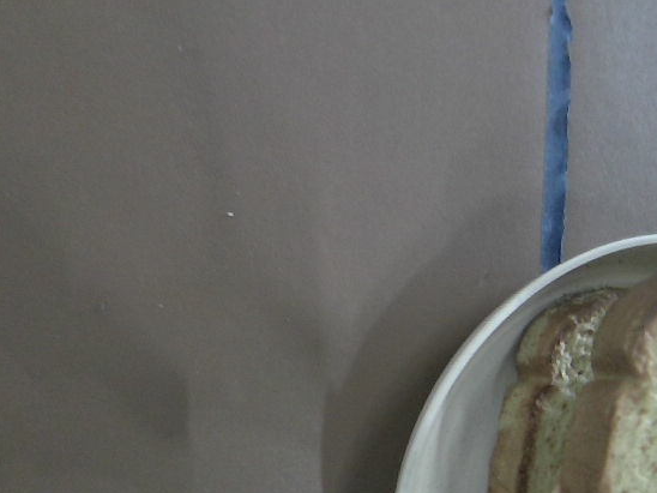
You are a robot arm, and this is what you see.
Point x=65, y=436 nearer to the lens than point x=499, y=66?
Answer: Yep
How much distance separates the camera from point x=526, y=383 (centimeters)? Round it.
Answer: 19
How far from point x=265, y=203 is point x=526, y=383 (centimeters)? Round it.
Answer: 11
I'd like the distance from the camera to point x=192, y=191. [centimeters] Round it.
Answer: 18
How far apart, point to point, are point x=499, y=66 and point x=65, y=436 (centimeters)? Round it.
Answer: 19
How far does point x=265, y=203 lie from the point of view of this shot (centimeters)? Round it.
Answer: 18
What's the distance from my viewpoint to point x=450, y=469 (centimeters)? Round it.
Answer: 19
